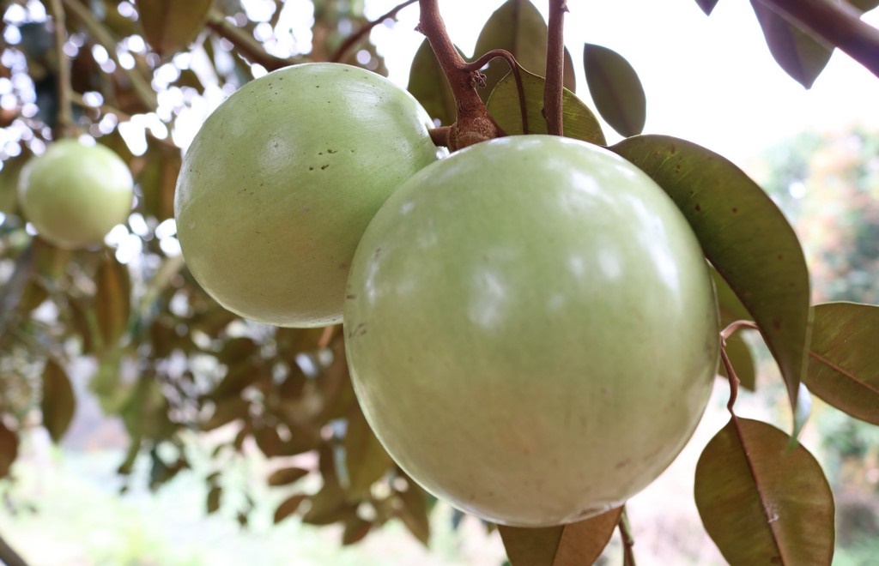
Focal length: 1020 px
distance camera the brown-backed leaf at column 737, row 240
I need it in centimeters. 23.4
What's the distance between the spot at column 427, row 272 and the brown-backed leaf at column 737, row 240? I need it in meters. 0.073
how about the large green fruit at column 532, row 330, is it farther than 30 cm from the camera No
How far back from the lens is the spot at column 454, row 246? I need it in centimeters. 21.6
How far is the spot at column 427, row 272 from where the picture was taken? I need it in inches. 8.6
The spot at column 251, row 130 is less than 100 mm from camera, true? No
